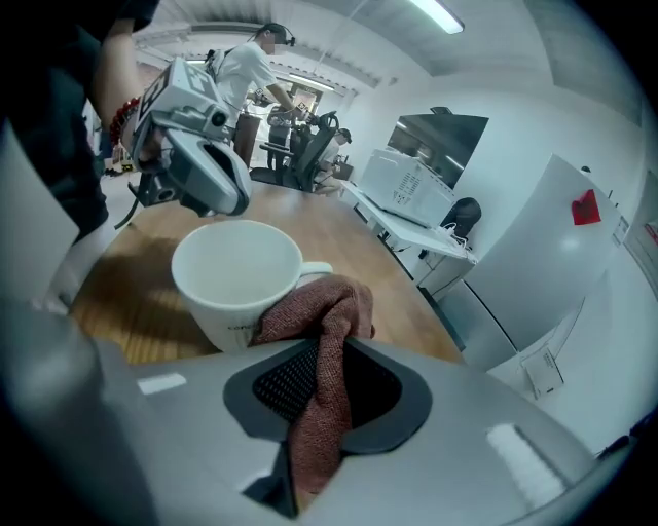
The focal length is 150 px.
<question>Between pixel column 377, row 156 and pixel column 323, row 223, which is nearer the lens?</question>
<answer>Pixel column 323, row 223</answer>
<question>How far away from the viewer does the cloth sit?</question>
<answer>Approximately 10.0 centimeters</answer>
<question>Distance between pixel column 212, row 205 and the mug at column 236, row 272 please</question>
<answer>Approximately 6.3 centimeters</answer>
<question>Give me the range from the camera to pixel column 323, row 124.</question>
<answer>Approximately 100.7 centimeters</answer>
